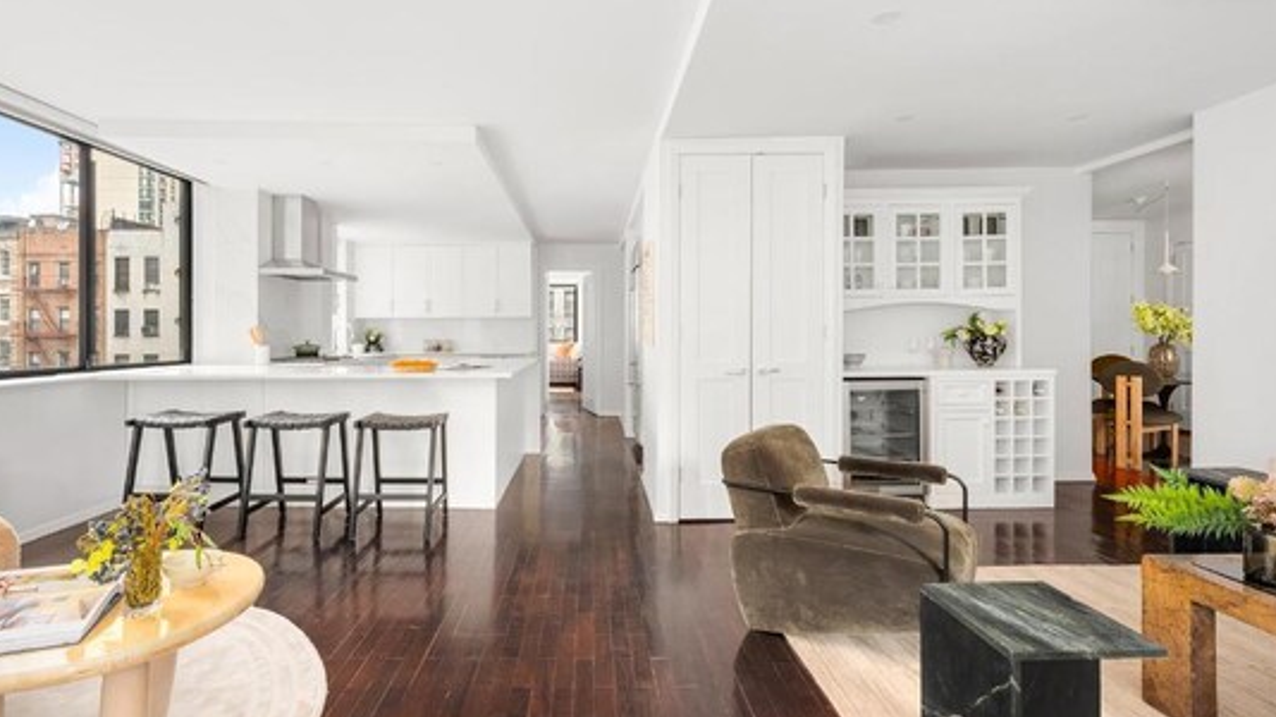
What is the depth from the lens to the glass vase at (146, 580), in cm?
181.4
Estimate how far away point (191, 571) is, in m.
2.012
